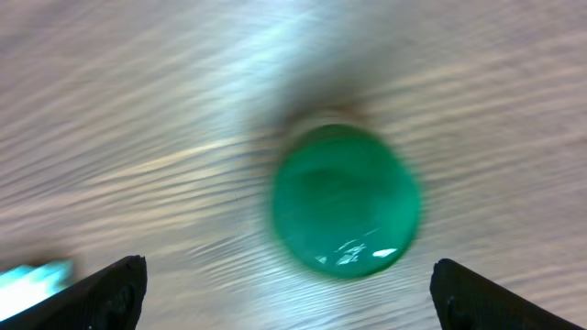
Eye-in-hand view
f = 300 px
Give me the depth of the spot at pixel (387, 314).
Approx. 0.236 m.

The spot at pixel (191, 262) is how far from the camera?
Approx. 0.230 m.

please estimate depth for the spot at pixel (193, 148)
Approx. 0.202 m.

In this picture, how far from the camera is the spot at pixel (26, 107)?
Approx. 0.199 m.

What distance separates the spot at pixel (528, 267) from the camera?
Approx. 0.217 m.

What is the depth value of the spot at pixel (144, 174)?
Approx. 0.209 m.

